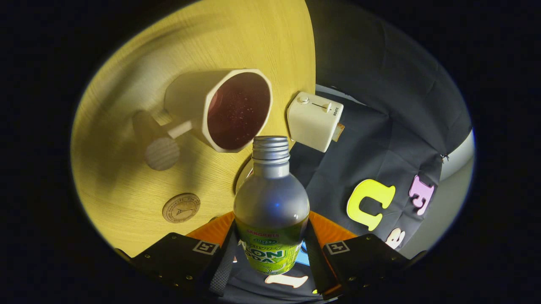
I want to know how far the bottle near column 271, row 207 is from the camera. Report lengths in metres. Approximately 0.090 metres.
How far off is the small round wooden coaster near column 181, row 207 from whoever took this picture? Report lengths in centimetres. It's about 21.8 centimetres away.
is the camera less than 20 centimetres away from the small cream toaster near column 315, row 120 no
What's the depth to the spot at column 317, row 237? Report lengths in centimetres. Estimated at 8.7 centimetres.
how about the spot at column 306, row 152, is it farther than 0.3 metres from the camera yes
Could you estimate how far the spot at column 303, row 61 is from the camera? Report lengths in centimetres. Maybe 38.4 centimetres.
